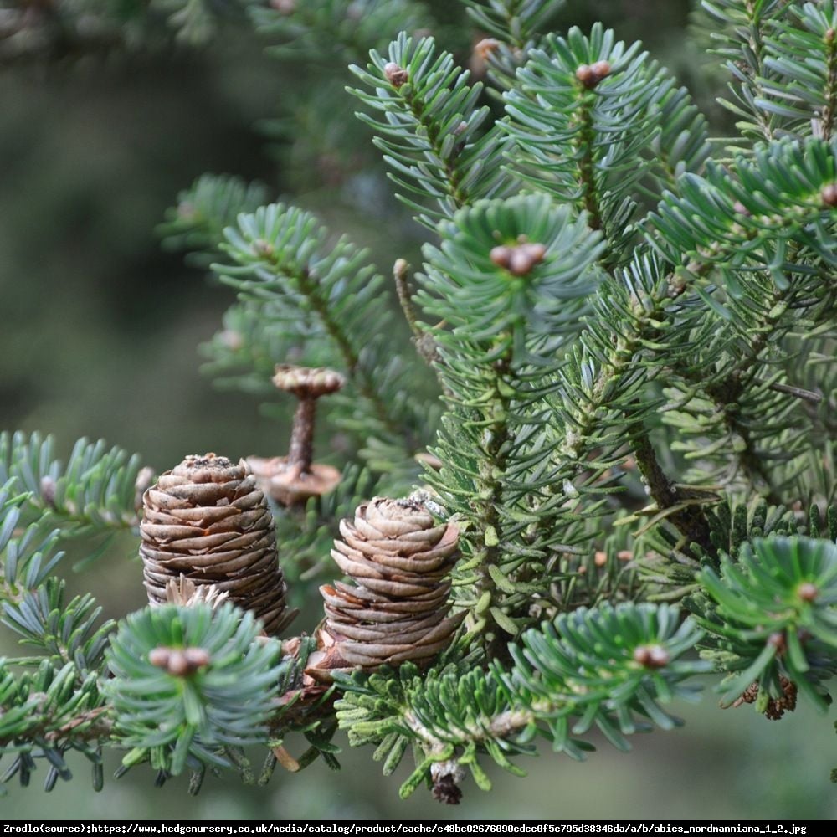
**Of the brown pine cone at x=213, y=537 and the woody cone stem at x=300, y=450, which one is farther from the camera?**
the woody cone stem

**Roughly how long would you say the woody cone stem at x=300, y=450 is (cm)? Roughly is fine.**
5 cm

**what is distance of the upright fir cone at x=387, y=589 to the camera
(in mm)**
335 mm

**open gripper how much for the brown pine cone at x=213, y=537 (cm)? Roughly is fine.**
4 cm

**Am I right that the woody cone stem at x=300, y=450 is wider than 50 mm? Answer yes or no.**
no

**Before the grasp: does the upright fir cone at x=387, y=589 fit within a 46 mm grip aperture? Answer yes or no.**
yes

